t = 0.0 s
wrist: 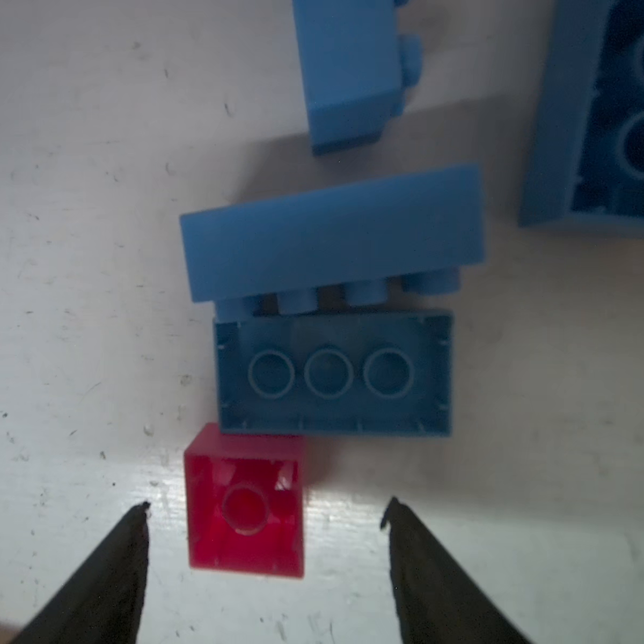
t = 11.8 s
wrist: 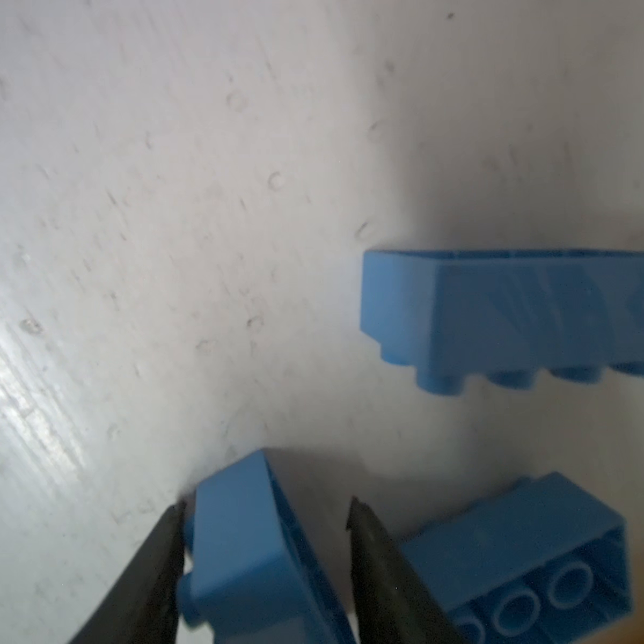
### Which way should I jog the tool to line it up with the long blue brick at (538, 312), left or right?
Right

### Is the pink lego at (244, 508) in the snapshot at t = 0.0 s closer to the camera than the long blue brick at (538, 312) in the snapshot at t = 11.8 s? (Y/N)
N

